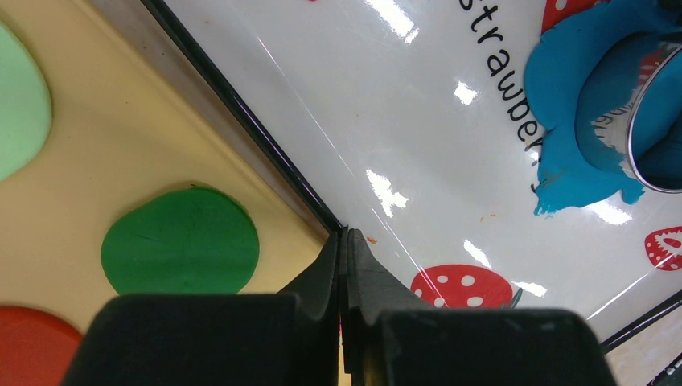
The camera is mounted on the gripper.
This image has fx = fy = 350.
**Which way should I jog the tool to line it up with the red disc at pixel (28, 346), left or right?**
Pretty sure it's left.

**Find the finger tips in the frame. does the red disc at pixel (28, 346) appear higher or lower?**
The red disc at pixel (28, 346) is lower in the frame.

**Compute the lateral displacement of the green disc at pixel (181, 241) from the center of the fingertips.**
About 7.3 centimeters to the left.

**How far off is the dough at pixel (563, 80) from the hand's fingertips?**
It measures 12.7 centimeters.

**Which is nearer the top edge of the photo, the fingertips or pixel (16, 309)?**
The fingertips are nearer the top of the photo than pixel (16, 309).

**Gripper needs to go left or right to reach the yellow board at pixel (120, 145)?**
Left, that's it.

